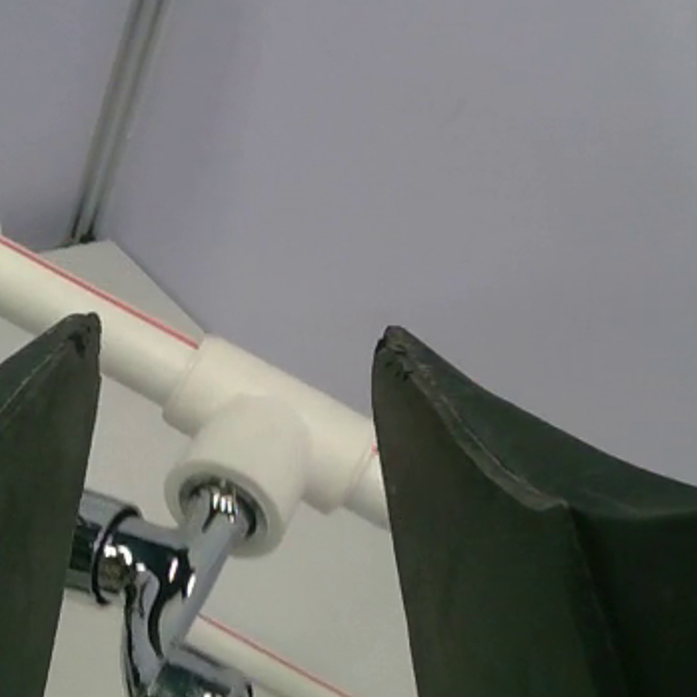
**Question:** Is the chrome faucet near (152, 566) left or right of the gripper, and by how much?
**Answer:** It comes to 2.1 centimeters left.

